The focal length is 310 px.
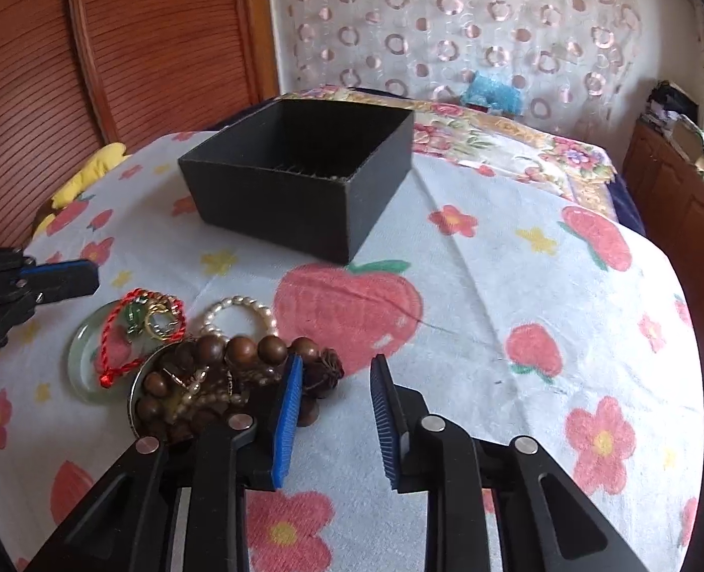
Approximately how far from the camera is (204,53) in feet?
2.63

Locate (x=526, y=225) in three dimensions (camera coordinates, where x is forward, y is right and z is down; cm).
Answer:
(20.7, 13.3, -4.6)

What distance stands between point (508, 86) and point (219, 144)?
6.428ft

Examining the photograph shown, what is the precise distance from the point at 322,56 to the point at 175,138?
76.09 inches

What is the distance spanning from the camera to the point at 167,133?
2.716ft

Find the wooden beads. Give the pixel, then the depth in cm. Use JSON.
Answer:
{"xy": [238, 351], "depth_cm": 12.1}

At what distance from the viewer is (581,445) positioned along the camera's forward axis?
10.5cm

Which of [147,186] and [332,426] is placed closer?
[332,426]

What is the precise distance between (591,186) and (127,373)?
3.982 ft

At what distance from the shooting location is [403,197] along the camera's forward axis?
0.749 feet

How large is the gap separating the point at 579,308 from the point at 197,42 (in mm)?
1270

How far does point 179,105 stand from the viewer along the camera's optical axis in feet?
2.70

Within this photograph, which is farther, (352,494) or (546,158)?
(546,158)

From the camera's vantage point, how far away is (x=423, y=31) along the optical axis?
1378 millimetres

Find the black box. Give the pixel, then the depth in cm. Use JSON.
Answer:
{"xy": [308, 185], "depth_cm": 14.7}

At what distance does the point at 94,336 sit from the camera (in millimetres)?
150

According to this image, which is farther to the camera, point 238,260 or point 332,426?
point 238,260

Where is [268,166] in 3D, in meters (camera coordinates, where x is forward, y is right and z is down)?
(0.258, -0.074, -0.108)

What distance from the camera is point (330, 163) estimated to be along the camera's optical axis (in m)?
0.26
